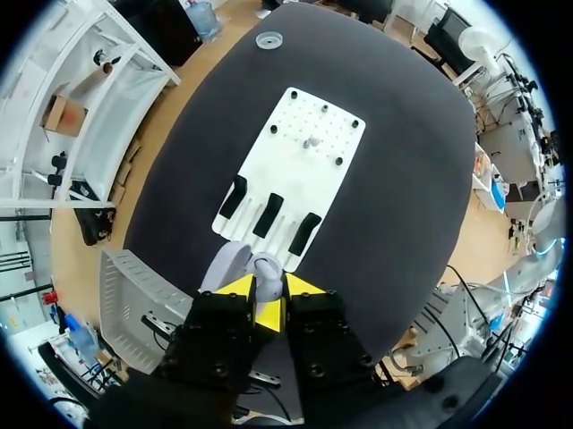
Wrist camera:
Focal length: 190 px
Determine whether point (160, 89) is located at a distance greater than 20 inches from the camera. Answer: yes
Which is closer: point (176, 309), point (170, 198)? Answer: Point (176, 309) is the nearer one.
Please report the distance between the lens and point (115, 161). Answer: The depth is 38.9 inches.
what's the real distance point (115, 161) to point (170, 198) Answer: That's roughly 48.0 inches.
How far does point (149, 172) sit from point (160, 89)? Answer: 46.2 inches or so.
